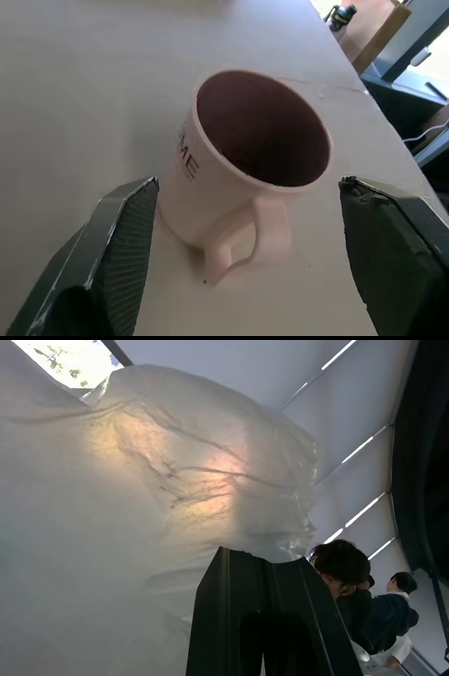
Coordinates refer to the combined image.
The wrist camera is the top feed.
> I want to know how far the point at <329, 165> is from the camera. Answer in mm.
around 156 millimeters
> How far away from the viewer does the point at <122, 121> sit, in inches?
around 9.7 inches
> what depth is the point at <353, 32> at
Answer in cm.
around 99.8 centimeters
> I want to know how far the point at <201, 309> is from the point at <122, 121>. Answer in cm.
around 15.0 centimeters
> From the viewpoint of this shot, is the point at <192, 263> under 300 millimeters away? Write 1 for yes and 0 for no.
1
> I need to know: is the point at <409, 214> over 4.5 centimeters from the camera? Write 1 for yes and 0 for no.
1
